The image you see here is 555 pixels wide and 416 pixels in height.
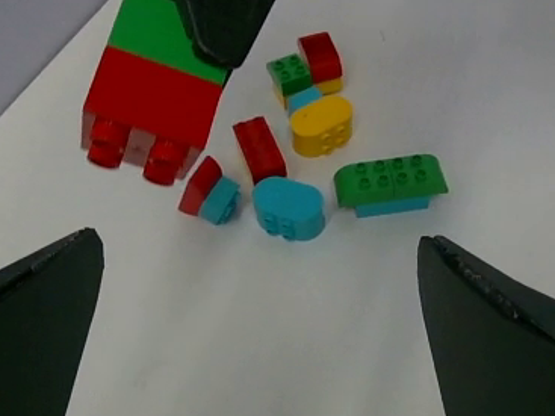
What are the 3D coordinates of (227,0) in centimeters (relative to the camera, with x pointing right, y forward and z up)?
(-1.4, 15.7, 5.6)

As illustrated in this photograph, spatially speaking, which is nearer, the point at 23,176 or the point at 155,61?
the point at 155,61

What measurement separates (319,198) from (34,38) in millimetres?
404

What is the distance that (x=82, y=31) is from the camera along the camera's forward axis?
0.727 m

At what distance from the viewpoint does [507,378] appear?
0.095m

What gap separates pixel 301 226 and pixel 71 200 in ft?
0.757

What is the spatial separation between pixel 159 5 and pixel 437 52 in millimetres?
534

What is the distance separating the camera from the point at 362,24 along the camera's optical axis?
677 millimetres

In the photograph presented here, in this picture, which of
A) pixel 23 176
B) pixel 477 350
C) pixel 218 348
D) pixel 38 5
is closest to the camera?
pixel 477 350

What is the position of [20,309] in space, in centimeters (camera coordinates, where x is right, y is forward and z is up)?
(-4.6, 10.7, -1.8)

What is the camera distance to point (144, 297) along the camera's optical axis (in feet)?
1.636

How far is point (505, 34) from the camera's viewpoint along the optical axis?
0.643m

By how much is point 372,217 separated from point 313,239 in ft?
0.185

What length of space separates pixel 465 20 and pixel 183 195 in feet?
1.269

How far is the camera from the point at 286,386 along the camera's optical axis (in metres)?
0.443

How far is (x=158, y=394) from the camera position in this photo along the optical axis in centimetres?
45.0

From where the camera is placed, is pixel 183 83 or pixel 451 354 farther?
pixel 183 83

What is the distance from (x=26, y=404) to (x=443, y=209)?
1.485ft

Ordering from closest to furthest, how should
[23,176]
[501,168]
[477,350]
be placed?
[477,350] < [501,168] < [23,176]

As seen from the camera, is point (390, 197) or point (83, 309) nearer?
point (83, 309)

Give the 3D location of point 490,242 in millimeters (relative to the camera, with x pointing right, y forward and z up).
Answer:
(178, 494, -29)

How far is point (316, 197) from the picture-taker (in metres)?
0.501

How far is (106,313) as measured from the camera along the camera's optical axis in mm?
494
